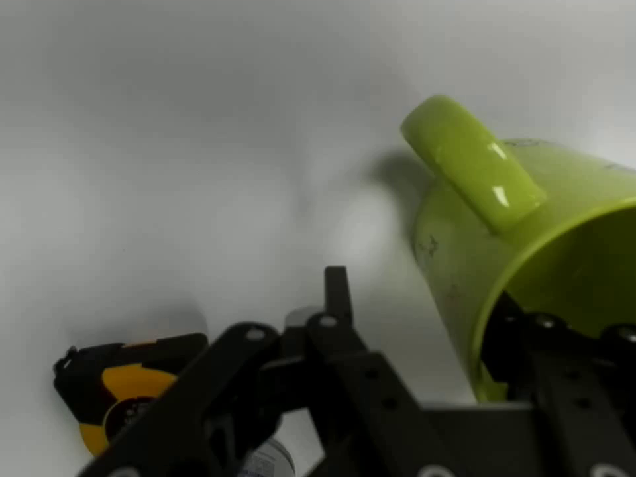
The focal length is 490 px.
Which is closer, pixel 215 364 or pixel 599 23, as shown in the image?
pixel 215 364

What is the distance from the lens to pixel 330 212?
8.65 inches

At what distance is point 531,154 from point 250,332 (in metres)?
0.115

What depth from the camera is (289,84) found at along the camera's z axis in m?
0.200

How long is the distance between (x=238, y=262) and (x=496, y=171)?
0.133 m

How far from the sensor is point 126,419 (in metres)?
0.222

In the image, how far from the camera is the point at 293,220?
0.221 m

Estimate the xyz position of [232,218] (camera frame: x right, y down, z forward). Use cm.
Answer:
(-3.9, -0.9, 22.1)

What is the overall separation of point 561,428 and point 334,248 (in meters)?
0.152

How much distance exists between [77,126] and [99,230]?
4.7cm

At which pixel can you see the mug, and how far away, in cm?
(456, 264), 15.3 cm

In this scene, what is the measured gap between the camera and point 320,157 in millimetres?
211

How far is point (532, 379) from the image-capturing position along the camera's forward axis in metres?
0.101

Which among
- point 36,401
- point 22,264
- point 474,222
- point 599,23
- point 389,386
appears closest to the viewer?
point 389,386

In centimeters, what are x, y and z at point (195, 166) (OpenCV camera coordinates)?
(-5.3, -3.1, 21.2)

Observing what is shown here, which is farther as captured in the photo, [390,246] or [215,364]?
[390,246]

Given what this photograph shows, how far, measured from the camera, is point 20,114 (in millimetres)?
205

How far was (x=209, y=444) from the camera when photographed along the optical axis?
9.0cm
